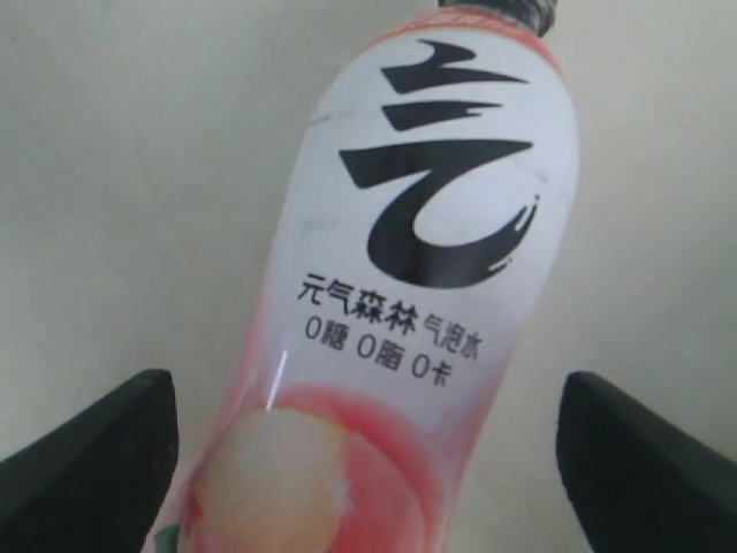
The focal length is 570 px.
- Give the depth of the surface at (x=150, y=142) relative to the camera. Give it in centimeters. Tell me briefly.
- It's about 19.2 cm away.
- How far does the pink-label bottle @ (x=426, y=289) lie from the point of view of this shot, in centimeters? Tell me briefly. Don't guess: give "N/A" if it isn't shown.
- About 11.0 cm.
